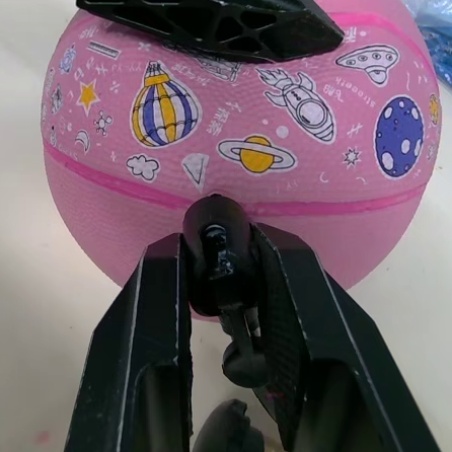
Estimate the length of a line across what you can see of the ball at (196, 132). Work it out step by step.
True span ≈ 13.3 cm
Endpoints: (43, 132), (439, 132)
Span in the image = 439 - 43 = 396 px
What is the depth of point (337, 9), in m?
0.12
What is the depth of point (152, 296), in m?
0.07
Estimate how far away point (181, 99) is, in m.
0.11
